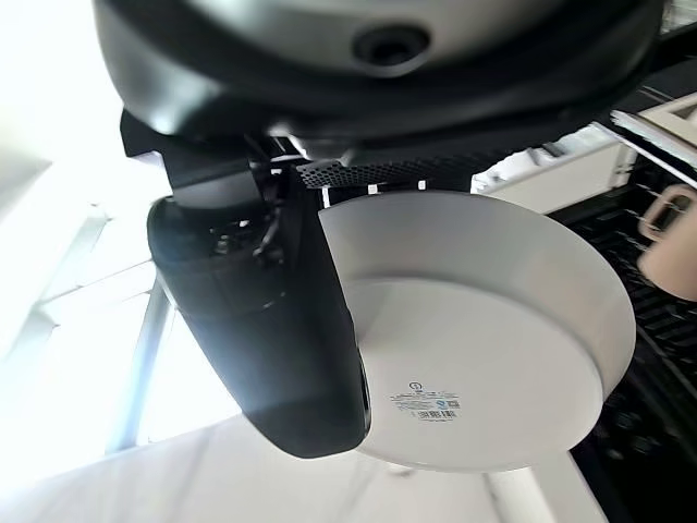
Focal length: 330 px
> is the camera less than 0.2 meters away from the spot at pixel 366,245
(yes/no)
yes
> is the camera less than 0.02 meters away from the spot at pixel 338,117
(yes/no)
no
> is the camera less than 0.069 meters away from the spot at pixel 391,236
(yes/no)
no
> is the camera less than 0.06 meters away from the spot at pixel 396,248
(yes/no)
no
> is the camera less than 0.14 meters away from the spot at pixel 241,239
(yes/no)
yes
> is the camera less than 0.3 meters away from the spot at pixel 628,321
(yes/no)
yes
